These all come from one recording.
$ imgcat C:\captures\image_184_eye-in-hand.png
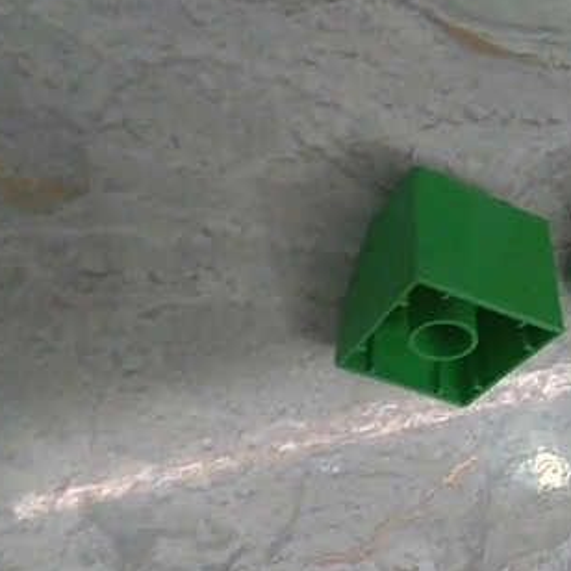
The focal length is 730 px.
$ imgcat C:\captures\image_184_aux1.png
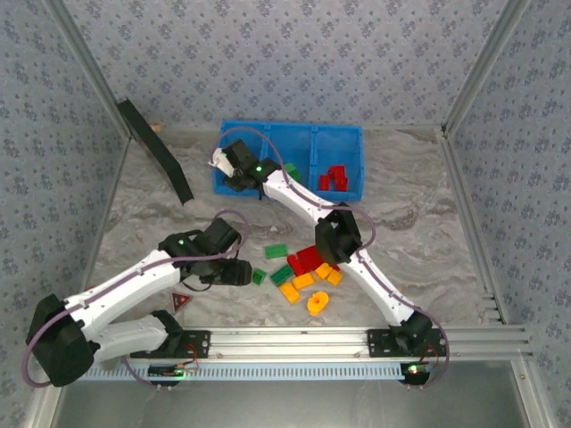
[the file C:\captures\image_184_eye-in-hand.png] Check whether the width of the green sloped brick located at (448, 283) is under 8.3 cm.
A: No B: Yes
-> B
